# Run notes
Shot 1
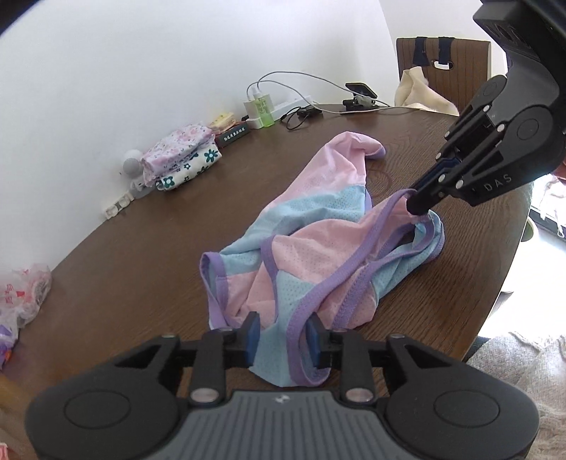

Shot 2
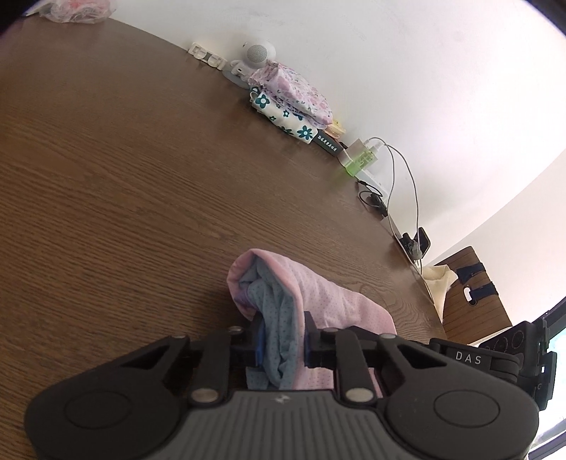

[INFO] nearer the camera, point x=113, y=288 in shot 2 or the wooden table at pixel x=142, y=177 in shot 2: Point x=113, y=288 in shot 2.
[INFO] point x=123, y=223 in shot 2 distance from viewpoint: 14.4 cm.
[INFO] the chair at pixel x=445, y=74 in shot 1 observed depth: 62.7 cm.
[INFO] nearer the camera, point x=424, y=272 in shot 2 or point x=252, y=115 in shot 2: Point x=252, y=115 in shot 2.
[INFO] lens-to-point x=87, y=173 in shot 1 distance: 56.5 cm.
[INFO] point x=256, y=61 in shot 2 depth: 48.0 cm.
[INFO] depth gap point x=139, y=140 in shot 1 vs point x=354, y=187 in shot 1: 34.1 cm.
